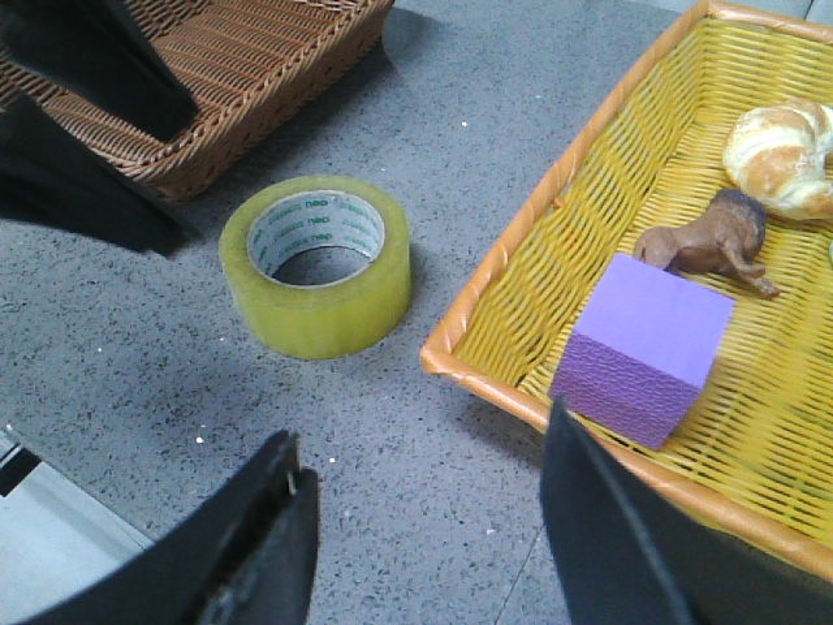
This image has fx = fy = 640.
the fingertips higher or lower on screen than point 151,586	higher
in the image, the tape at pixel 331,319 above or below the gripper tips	above
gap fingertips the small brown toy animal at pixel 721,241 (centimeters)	32.4
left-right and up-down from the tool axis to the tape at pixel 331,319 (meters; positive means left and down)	+0.049, +0.064
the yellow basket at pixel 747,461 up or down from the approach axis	down
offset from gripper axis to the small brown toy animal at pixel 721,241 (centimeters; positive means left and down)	-17.7, +3.1
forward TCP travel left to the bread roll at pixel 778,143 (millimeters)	318
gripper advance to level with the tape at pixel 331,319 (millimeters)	227
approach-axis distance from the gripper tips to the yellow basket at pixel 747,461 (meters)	0.175
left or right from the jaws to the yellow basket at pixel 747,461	right
